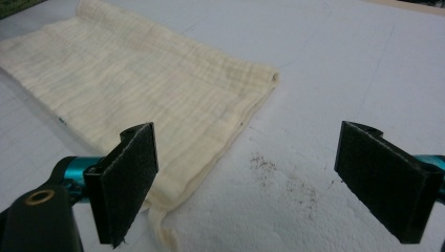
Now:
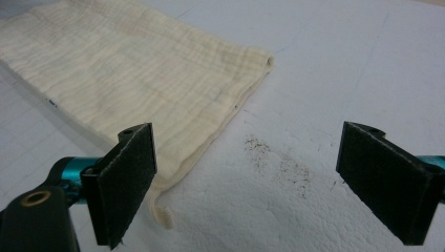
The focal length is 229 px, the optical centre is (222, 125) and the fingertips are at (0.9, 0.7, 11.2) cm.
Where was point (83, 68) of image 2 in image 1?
[92, 85]
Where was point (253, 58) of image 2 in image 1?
[258, 74]
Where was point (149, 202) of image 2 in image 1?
[155, 223]
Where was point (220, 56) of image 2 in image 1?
[226, 72]
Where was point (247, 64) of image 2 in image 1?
[252, 80]
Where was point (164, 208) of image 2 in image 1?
[170, 231]
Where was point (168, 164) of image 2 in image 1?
[174, 184]
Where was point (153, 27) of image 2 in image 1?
[160, 43]
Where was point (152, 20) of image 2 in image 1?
[159, 36]
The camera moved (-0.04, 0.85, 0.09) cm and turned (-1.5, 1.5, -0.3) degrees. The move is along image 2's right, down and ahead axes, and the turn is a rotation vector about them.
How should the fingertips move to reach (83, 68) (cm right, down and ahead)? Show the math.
Match in image 1: (92, 85)
Lens distortion: small
Corrected for the turn = (92, 85) rotated by (1.5, -1.5, 0.3) degrees = (84, 77)
Parallax in y = 77 - 68 = 9 px, too small to triangulate
Estimated depth ≈ 21.4 cm
Right of the camera = (x - centre x) * depth / focal length = (83 - 222) * 21.4 / 229 = -13.0 cm
Down from the camera = (y - centre y) * depth / focal length = (68 - 125) * 21.4 / 229 = -5.3 cm
From the fingertips = (right, down, depth) - fingertips = (-13.0, -5.3, 21.4) - (0.9, 0.7, 11.2) = (-13.9, -6.0, 10.2) cm
Would the fingertips close on that exact spot? no
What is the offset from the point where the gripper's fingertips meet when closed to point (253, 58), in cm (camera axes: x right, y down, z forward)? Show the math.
Match in image 1: (258, 74)
Lens distortion: small
Corrected for the turn = (258, 74) rotated by (1.5, -1.5, 0.3) degrees = (252, 68)
Parallax in y = 68 - 58 = 10 px
Pixels from centre = 68 - 125 = -57 px
Depth = (focal length * move down - pixels from centre * move ahead) / parallax = (229 * 0.85 - (-57) * 0.09) / 10 = (194.65 - (-5.13)) / 10 = 199.78 / 10 = 20.0 cm
Right of the camera = (x - centre x) * depth / focal length = (253 - 222) * 20.0 / 229 = 2.7 cm
Down from the camera = (y - centre y) * depth / focal length = (58 - 125) * 20.0 / 229 = -5.9 cm
From the fingertips = (right, down, depth) - fingertips = (2.7, -5.9, 20.0) - (0.9, 0.7, 11.2) = (1.8, -6.6, 8.8) cm
Would the fingertips close on that exact spot? no
